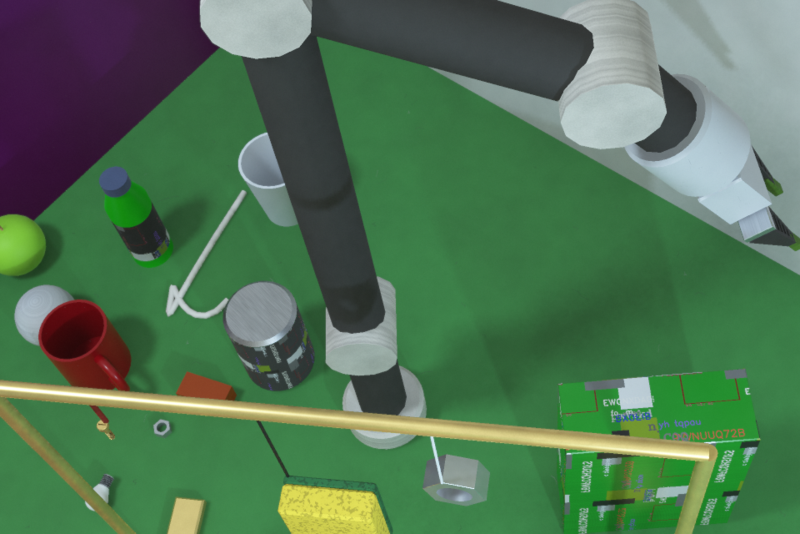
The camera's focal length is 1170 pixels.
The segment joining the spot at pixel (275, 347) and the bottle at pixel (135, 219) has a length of 0.2 metres.
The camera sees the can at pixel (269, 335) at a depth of 1.1 metres.
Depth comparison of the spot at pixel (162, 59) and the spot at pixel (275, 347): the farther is the spot at pixel (162, 59).
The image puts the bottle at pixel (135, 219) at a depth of 1.2 metres.
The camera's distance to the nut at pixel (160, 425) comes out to 1.2 metres.
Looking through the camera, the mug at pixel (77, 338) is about 1.3 metres away.
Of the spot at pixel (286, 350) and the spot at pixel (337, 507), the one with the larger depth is the spot at pixel (286, 350).
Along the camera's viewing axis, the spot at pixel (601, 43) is 0.7 metres out.
